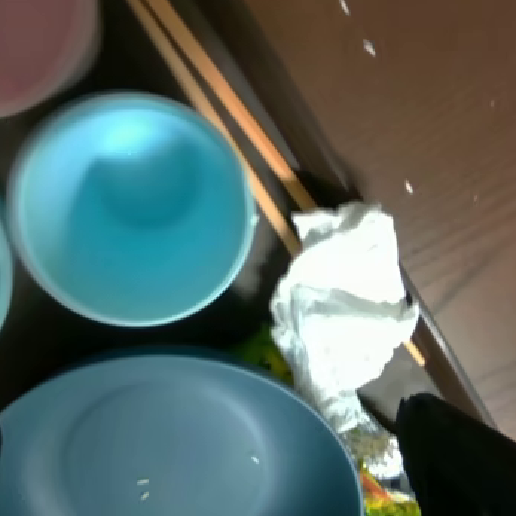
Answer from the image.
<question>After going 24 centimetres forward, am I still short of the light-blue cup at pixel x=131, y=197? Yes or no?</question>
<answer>No</answer>
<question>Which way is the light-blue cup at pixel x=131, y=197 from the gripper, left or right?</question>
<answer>Left</answer>
